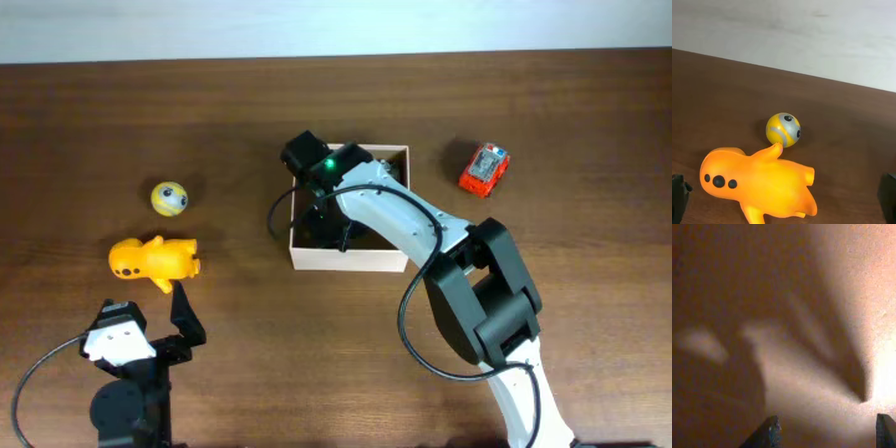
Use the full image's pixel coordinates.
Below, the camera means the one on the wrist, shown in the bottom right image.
I need to know which is nearer the camera, the point at (884, 256) or the point at (870, 447). Answer in a sentence.
=> Between the point at (870, 447) and the point at (884, 256), the nearer to the camera turns out to be the point at (884, 256).
How far off is the point at (855, 237) from whoever took this picture, in inches? Answer in a sentence.
=> The z-distance from the camera to the point at (855, 237) is 3.1 inches.
Which lies at the greater depth: the point at (734, 397) or the point at (834, 229)? Answer in a sentence.
=> As for the point at (734, 397) and the point at (834, 229), the farther away is the point at (734, 397).
Distance from camera to the point at (829, 275): does it exceed 5 inches?
=> nope
Can you tell how far the point at (759, 408) is from the camera, in inches? Answer in a sentence.
=> Judging by eye, the point at (759, 408) is 4.0 inches from the camera.
